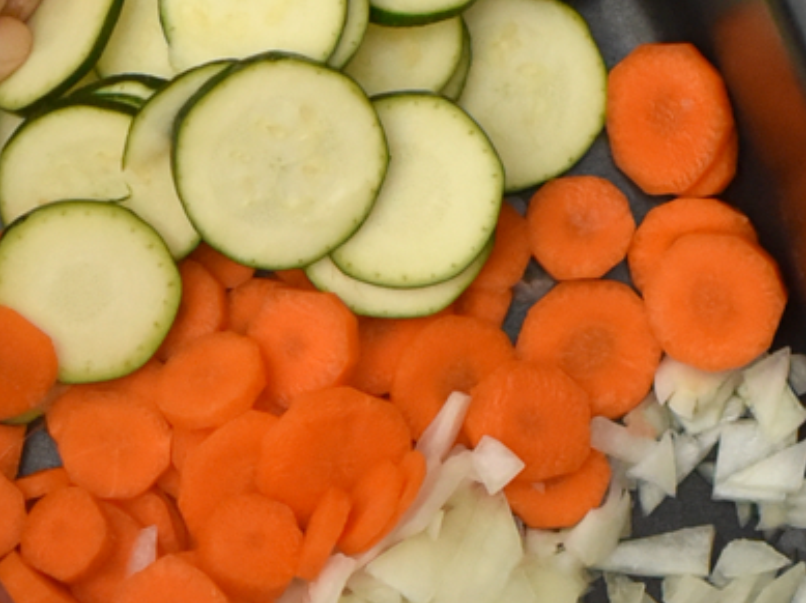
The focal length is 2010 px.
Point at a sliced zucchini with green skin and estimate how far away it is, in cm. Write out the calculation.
Pixel: (278, 160)
Opposite edges: (197, 226), (363, 92)
Size in pixels = √((363 − 197)² + (226 − 92)²) = 213 px
Physical size ≈ 4.4 cm
Depth = focal length × physical size / size in pixels = 2010 × 4.4 / 213 = 41.5 cm
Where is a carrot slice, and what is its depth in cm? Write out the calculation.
Pixel: (666, 115)
Opposite edges: (664, 191), (668, 40)
Size in pixels = √((668 − 664)² + (191 − 40)²) = 151 px
Physical size ≈ 3.2 cm
Depth = focal length × physical size / size in pixels = 2010 × 3.2 / 151 = 42.6 cm
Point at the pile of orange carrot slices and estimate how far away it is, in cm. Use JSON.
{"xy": [226, 429], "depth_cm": 41.7}
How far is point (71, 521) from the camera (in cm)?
41.7
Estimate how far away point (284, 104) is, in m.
0.409
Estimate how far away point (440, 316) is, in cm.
43.5
